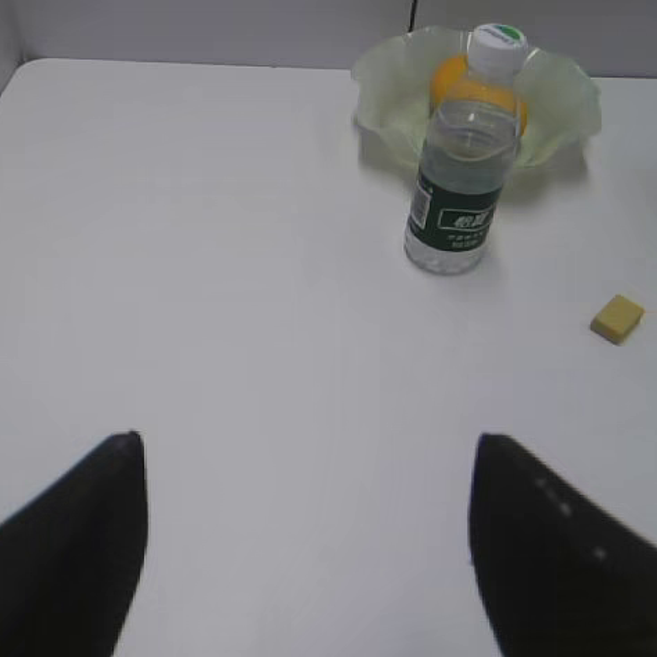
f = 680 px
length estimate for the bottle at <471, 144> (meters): 0.171
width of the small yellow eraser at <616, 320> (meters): 0.022
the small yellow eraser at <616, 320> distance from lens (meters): 0.459
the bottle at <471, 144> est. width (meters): 0.056
